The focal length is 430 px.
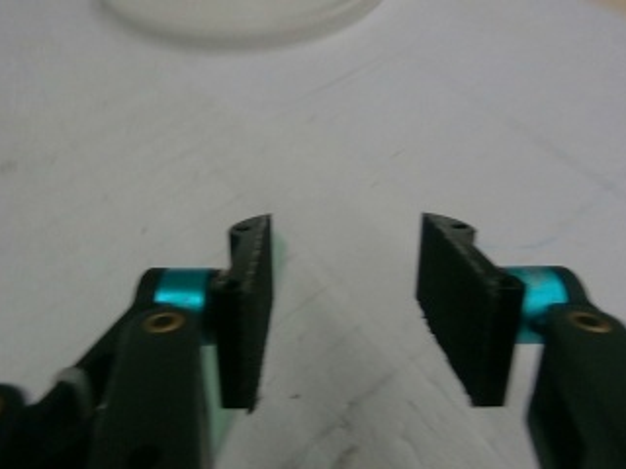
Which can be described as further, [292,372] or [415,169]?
[415,169]

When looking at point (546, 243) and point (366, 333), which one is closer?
point (366, 333)

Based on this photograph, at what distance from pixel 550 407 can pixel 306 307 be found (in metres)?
0.10

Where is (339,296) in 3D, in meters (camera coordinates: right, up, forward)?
(0.010, -0.023, 0.161)

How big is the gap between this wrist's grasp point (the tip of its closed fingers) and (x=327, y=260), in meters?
0.06

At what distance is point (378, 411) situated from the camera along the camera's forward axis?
0.14m

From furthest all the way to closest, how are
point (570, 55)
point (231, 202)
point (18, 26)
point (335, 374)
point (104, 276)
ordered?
point (18, 26)
point (570, 55)
point (231, 202)
point (104, 276)
point (335, 374)

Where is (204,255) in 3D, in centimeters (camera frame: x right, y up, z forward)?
(-4.4, -0.8, 17.2)

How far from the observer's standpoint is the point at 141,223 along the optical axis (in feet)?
0.59

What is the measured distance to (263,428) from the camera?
136 mm

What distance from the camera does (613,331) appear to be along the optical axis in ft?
0.22

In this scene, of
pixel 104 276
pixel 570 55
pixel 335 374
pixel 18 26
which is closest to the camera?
pixel 335 374

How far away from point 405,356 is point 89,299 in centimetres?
12.0

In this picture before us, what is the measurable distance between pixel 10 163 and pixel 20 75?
7.4 centimetres

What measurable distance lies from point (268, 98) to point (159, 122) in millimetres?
58

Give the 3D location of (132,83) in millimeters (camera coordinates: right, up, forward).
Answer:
(-102, 85, 235)

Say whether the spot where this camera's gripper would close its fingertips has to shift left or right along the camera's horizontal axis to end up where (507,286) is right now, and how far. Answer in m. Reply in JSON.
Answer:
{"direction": "right", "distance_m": 0.028}

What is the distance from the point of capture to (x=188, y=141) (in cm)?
20.9

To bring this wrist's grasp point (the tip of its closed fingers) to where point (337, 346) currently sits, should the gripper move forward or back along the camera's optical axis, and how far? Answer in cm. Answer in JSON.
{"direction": "forward", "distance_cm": 3.8}

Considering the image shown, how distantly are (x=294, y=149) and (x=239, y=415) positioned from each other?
12.1cm

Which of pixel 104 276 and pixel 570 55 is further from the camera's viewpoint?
pixel 570 55

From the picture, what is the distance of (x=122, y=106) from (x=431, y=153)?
0.534ft

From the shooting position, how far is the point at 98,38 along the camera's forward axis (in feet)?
0.86

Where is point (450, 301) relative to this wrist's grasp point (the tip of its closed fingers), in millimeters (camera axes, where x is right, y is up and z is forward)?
(22, -8, -24)

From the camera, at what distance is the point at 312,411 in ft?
0.45

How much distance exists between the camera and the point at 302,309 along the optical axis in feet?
0.52

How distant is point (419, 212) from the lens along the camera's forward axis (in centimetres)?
18.3
